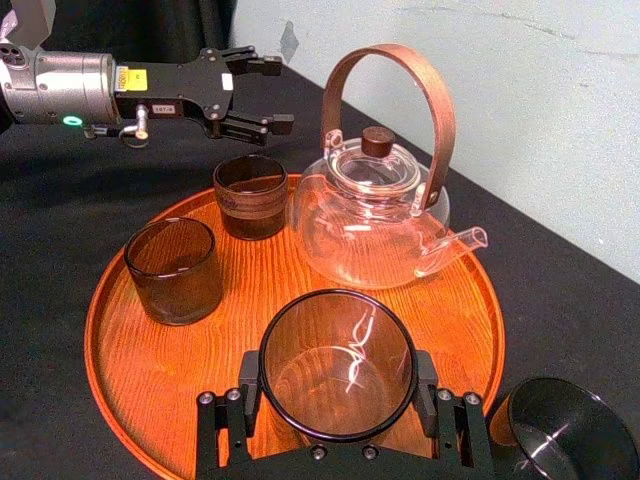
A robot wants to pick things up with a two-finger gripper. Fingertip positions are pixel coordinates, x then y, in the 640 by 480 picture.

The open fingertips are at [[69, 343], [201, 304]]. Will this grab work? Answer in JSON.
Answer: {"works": false, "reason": "finger_hits_object"}

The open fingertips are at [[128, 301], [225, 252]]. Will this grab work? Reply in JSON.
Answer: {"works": true}

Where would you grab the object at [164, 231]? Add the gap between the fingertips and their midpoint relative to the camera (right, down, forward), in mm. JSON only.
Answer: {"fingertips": [[119, 288], [231, 258]], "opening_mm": 87, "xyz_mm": [-115, 21, 312]}

